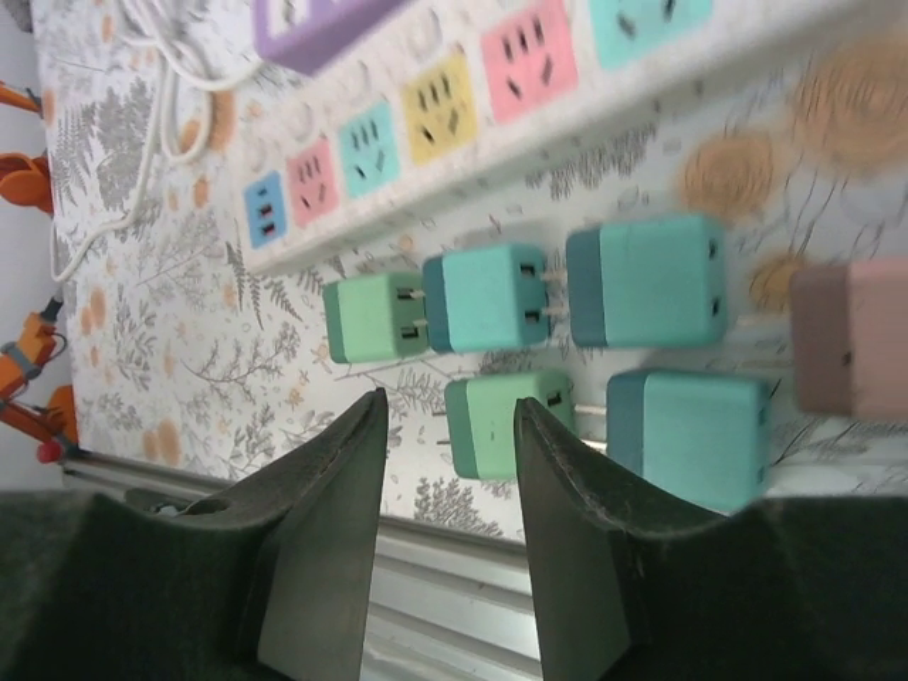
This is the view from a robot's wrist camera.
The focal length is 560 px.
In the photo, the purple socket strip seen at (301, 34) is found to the left of the gripper.
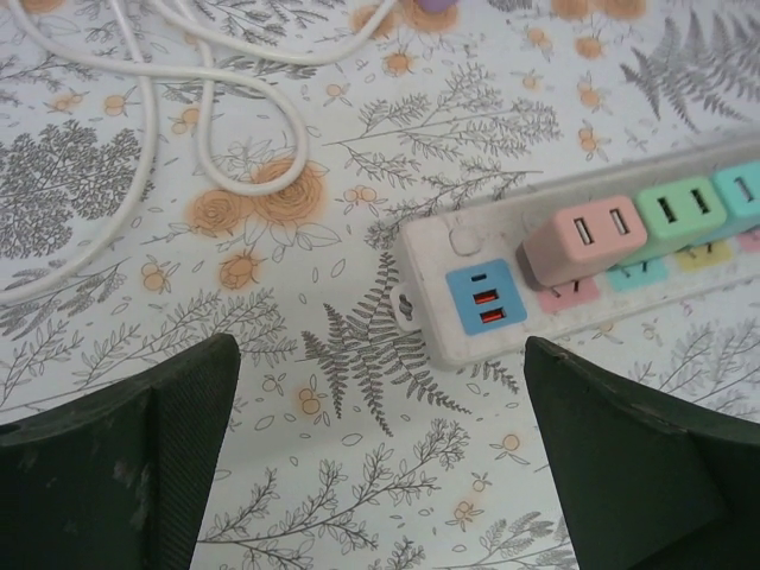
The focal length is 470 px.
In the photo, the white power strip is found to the right of the gripper.
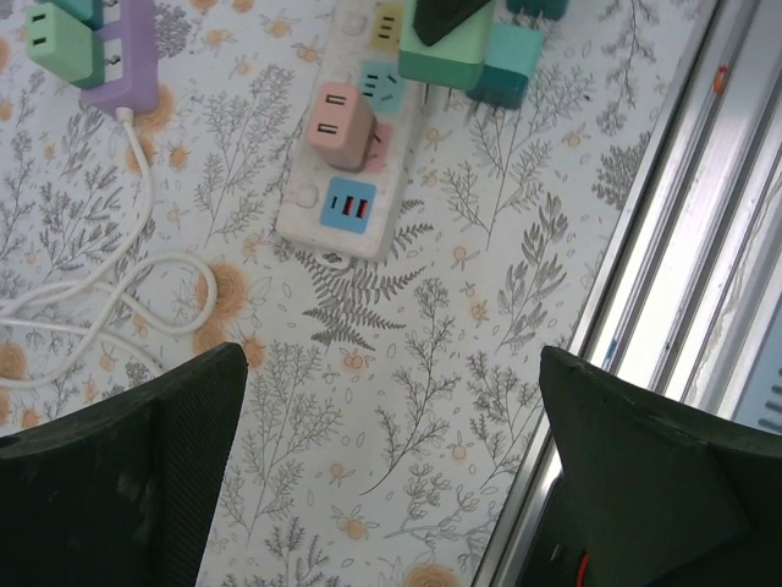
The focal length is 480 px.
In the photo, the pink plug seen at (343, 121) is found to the left of the gripper.
